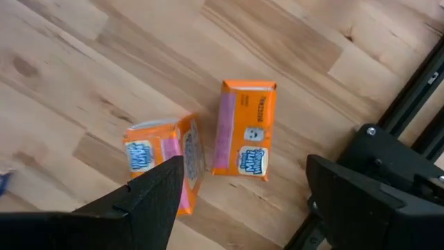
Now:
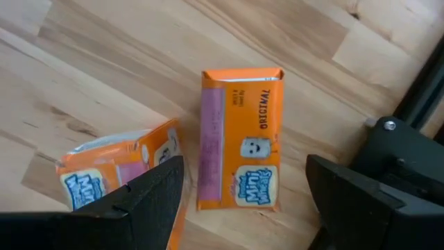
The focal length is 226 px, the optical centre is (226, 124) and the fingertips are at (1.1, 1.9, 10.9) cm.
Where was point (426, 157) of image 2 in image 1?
[401, 160]
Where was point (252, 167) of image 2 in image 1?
[251, 147]
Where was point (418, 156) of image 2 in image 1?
[394, 159]
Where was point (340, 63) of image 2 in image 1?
[335, 77]
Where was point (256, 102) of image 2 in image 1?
[256, 104]
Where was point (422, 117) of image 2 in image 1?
[400, 127]
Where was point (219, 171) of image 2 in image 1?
[228, 148]
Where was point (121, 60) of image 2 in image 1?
[157, 63]
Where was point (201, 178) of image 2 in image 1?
[216, 153]
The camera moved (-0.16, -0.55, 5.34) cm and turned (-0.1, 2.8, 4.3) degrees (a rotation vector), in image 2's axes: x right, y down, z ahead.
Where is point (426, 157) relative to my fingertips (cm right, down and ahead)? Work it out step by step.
Match in image 1: (401, 160)
Lens distortion: small
Corrected for the turn = (401, 160) rotated by (0.1, -2.8, -4.3) degrees = (386, 146)
Shift in x = 386 - 426 = -40 px
Pixels from centre = 386 - 226 = 160 px
Depth = (focal length * move right - pixels from centre * move ahead) / shift = (226 * (-0.16) - 160 * 5.34) / (-40) = (-36.16 - 854.4) / (-40) = -890.56 / (-40) = 22.3 cm
Right of the camera: about 20.0 cm
Down from the camera: about 3.2 cm
From the fingertips = (right, down, depth) - fingertips = (20.0, 3.2, 22.3) - (1.1, 1.9, 10.9) = (18.9, 1.3, 11.4) cm
If I closed now, would that point be between the fingertips? no
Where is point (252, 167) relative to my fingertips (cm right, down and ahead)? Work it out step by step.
Match in image 1: (251, 147)
Lens distortion: small
Corrected for the turn = (251, 147) rotated by (0.1, -2.8, -4.3) degrees = (242, 145)
Shift in y = 145 - 167 = -22 px
Pixels from centre = 145 - 124 = 21 px
Depth = (focal length * move down - pixels from centre * move ahead) / shift = (226 * (-0.55) - 21 * 5.34) / (-22) = (-124.3 - 112.14) / (-22) = -236.44 / (-22) = 10.7 cm
Right of the camera = (x - centre x) * depth / focal length = (252 - 226) * 10.7 / 226 = 1.2 cm
Down from the camera = (y - centre y) * depth / focal length = (167 - 124) * 10.7 / 226 = 2.0 cm
From the fingertips = (right, down, depth) - fingertips = (1.2, 2.0, 10.7) - (1.1, 1.9, 10.9) = (0.1, 0.1, -0.2) cm
If I closed now, would that point be between the fingertips? yes
